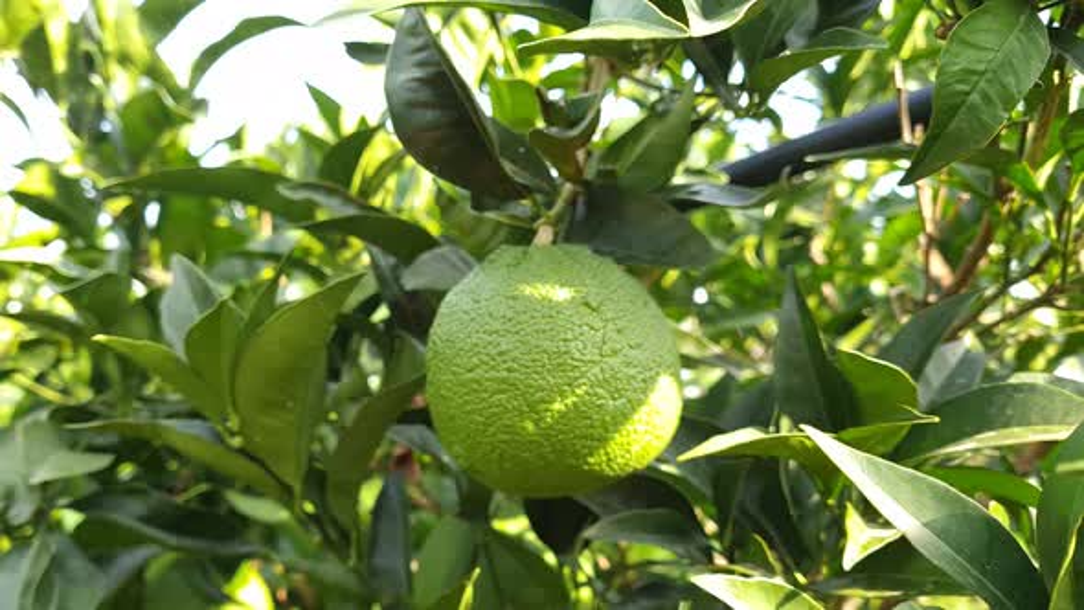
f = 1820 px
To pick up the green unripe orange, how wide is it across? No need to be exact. 7 cm
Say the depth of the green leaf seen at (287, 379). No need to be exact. 58 cm
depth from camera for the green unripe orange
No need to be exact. 52 cm
